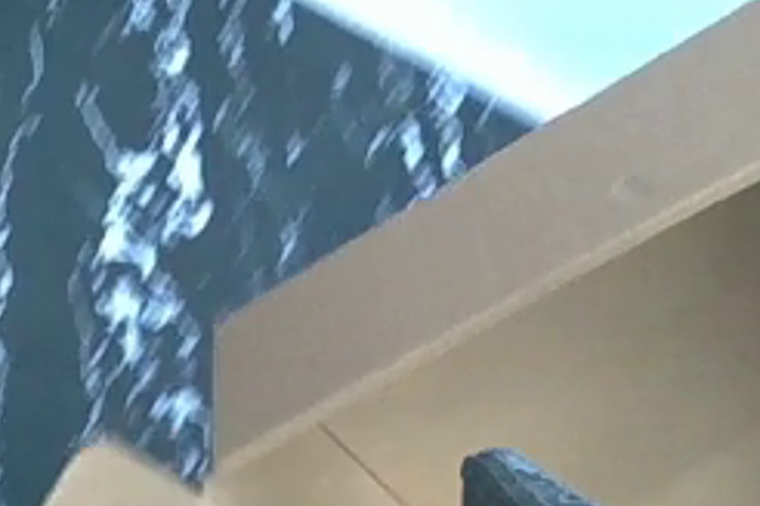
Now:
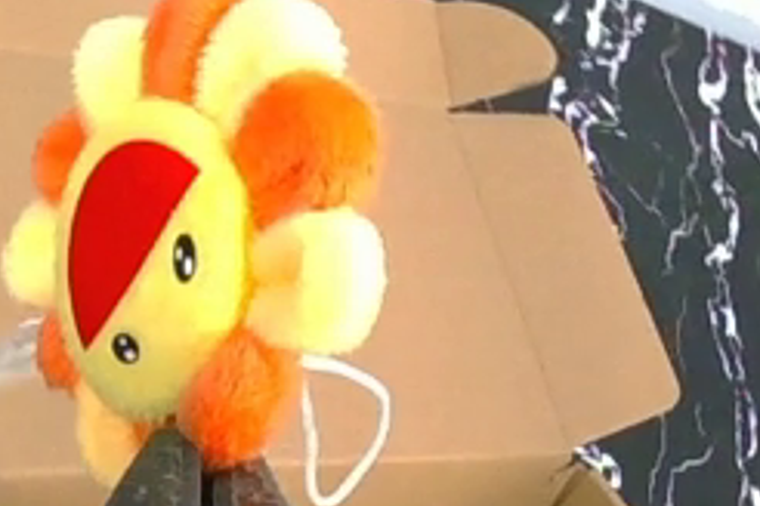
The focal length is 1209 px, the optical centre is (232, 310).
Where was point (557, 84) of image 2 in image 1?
hidden
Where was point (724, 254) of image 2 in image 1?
hidden
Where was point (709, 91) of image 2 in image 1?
hidden
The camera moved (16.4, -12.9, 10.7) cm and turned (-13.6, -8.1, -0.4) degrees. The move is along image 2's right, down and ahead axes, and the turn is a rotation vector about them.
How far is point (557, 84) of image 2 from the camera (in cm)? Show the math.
Match in image 1: hidden, so can't triangulate
Depth ≈ 62.7 cm
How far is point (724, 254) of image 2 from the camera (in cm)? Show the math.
Match in image 1: hidden, so can't triangulate
Depth ≈ 65.1 cm
